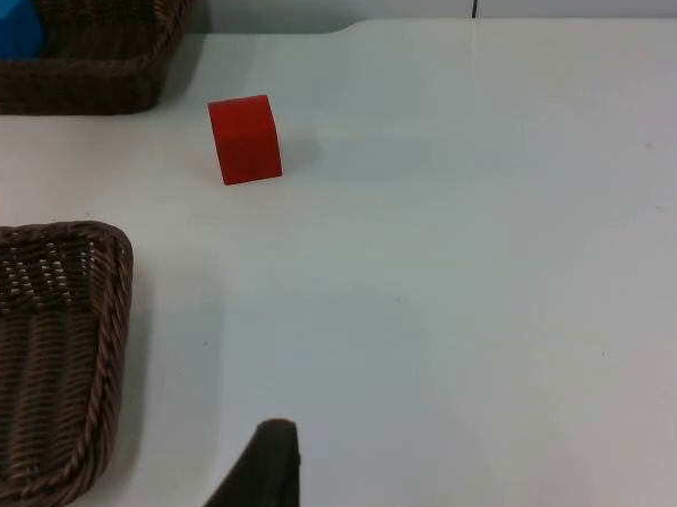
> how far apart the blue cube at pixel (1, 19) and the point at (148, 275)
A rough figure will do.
30 cm.
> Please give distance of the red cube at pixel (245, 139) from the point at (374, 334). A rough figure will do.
19 cm.
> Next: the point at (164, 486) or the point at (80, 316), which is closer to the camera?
The point at (164, 486).
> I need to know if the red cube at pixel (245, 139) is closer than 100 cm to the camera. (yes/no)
Yes.
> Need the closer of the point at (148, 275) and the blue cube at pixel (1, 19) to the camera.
The point at (148, 275).
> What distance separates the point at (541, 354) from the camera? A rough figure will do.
45 cm.
